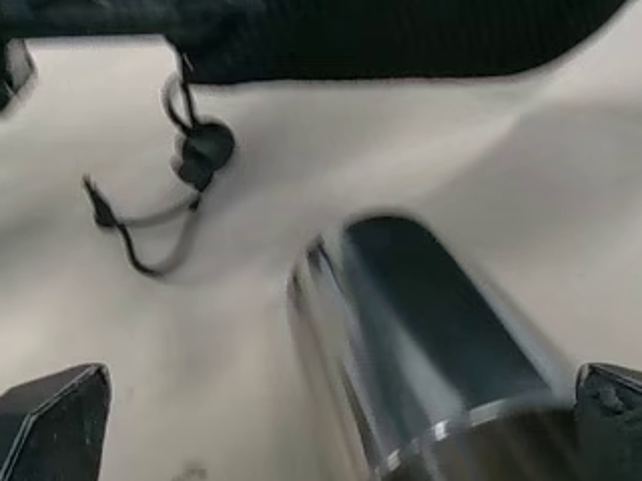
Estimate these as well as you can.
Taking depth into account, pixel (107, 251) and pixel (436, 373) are 0.148 m apart.
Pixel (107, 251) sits 0.254 m from the camera.
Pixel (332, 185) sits 0.273 m from the camera.
